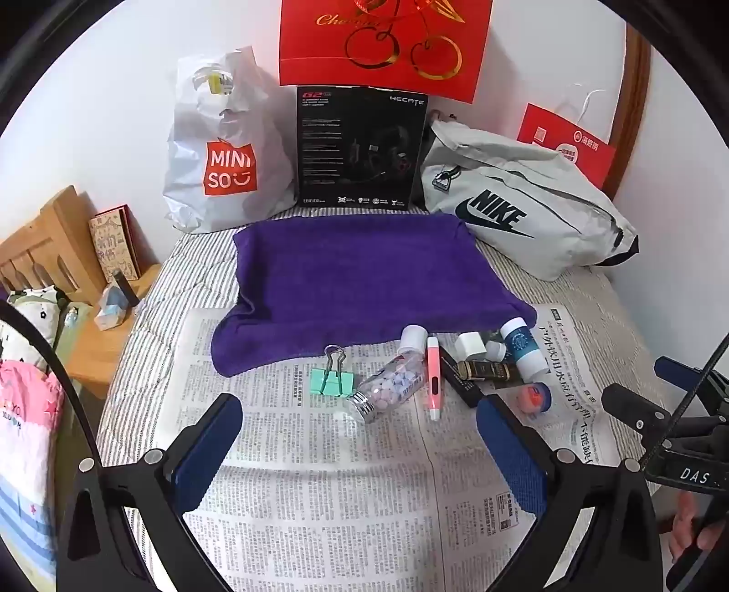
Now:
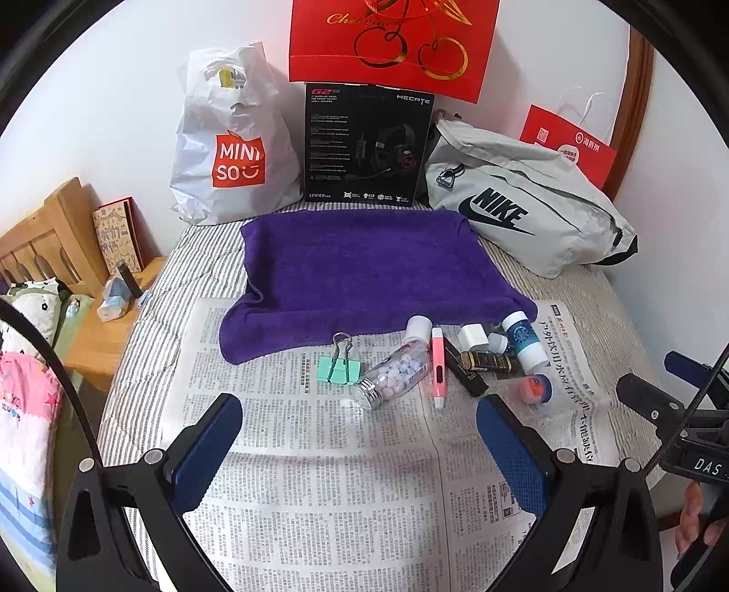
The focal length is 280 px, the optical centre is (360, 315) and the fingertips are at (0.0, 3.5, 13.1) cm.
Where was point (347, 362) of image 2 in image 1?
[340, 374]
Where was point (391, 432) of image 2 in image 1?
[385, 446]
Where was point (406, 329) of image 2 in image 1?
[401, 338]
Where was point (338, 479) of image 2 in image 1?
[331, 493]
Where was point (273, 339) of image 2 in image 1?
[265, 350]
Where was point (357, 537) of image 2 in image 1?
[351, 551]
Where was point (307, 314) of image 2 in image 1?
[300, 325]
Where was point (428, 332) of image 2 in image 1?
[424, 342]
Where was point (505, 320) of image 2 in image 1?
[503, 327]
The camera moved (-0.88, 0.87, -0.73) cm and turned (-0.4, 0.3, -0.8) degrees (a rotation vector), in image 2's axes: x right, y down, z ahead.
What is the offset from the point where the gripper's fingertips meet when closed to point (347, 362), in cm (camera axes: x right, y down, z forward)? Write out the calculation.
In image 1: (340, 374)
Lens distortion: small
With the camera's turn undone = (340, 374) rotated by (0.4, -0.3, 0.8) degrees = (338, 372)
Parallax in y = 372 - 362 = 10 px
Pixels from centre = 372 - 315 = 57 px
Depth = (focal length · move down - pixels from centre · move ahead) / parallax = (280 · 0.87 - 57 · (-0.73)) / 10 = (243.6 - (-41.61)) / 10 = 285.21 / 10 = 28.5 cm
Right of the camera = (x - centre x) · depth / focal length = (347 - 360) · 28.5 / 280 = -1.3 cm
Down from the camera = (y - centre y) · depth / focal length = (362 - 315) · 28.5 / 280 = 4.8 cm
Offset = (right, down, depth) - fingertips = (-1.3, 4.8, 28.5) - (0.0, 3.5, 13.1) = (-1.3, 1.3, 15.4) cm
Between the fingers? no
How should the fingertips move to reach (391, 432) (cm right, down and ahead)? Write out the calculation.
In image 1: (385, 446)
Lens distortion: too large to triangulate
Estimated depth ≈ 24.5 cm
Right of the camera ≈ 2.9 cm
Down from the camera ≈ 10.9 cm
Offset = (right, down, depth) - fingertips = (2.9, 10.9, 24.5) - (0.0, 3.5, 13.1) = (2.9, 7.4, 11.4) cm
Between the fingers? no
